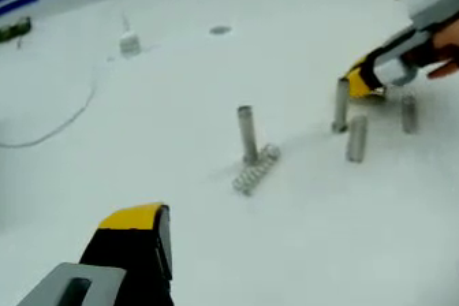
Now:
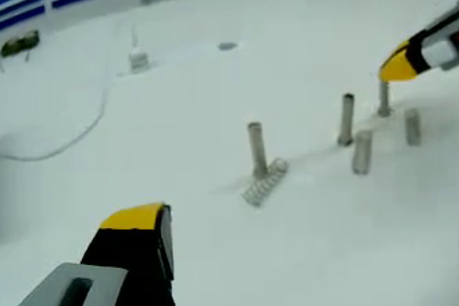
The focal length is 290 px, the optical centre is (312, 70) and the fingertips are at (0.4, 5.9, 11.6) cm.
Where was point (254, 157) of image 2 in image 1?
[244, 143]
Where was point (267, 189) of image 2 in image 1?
[258, 177]
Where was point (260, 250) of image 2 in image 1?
[251, 241]
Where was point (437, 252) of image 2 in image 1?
[435, 246]
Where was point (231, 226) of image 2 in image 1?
[224, 215]
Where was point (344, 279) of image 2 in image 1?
[339, 273]
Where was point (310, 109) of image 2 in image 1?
[303, 94]
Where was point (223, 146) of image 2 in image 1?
[213, 132]
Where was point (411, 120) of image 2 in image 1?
[408, 108]
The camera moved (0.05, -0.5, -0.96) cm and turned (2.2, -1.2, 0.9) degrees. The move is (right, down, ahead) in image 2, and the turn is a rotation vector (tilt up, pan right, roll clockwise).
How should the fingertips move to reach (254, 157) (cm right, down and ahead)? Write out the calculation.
Match in image 1: (244, 143)
Lens distortion: small
With the camera's turn undone = (244, 143) rotated by (-2.2, 1.2, -0.9) degrees = (251, 156)
Disparity in x = 251 - 254 = -3 px, too small to triangulate
Estimated depth ≈ 24.4 cm
Right of the camera ≈ -5.1 cm
Down from the camera ≈ 7.7 cm
From the fingertips = (right, down, depth) - fingertips = (-5.1, 7.7, 24.4) - (0.4, 5.9, 11.6) = (-5.5, 1.8, 12.8) cm
Between the fingers? no
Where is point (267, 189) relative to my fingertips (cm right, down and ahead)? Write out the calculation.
Match in image 1: (258, 177)
Lens distortion: small
With the camera's turn undone = (258, 177) rotated by (-2.2, 1.2, -0.9) degrees = (265, 190)
Disparity in x = 265 - 267 = -2 px, too small to triangulate
Estimated depth ≈ 24.1 cm
Right of the camera ≈ -4.0 cm
Down from the camera ≈ 10.7 cm
From the fingertips = (right, down, depth) - fingertips = (-4.0, 10.7, 24.1) - (0.4, 5.9, 11.6) = (-4.4, 4.8, 12.5) cm
Between the fingers? no
